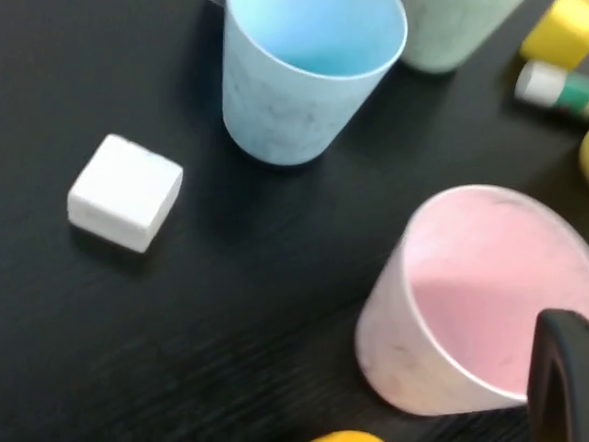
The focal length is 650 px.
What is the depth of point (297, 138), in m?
0.306
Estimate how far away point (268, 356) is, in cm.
28.5
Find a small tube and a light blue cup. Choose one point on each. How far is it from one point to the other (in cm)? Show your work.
Small tube: pixel (565, 91), depth ≈ 42.1 cm
Light blue cup: pixel (310, 45), depth ≈ 32.6 cm
Difference in the image plane ≈ 16.1 cm
Depth difference = 42.1 - 32.6 = 9.5 cm
Straight-line distance = √(difference in the image plane² + depth difference²) = √(16.1² + 9.5²) = 18.7 cm
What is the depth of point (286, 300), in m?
0.302
